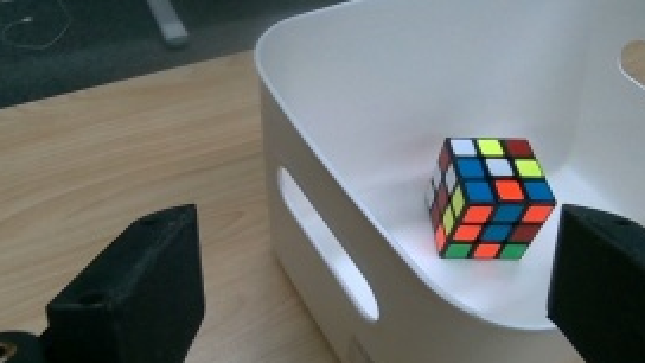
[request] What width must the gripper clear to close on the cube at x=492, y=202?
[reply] About 8.0 cm.
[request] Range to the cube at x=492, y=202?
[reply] About 29.7 cm.
